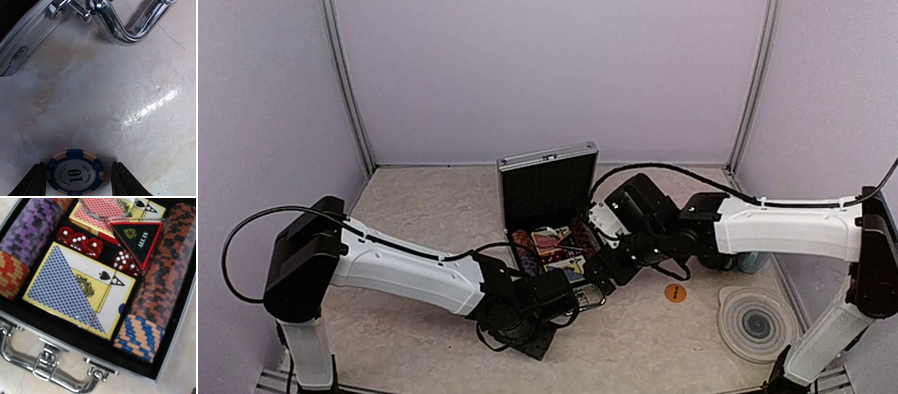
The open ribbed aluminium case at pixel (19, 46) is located 8.3 centimeters from the end effector's fingertips.
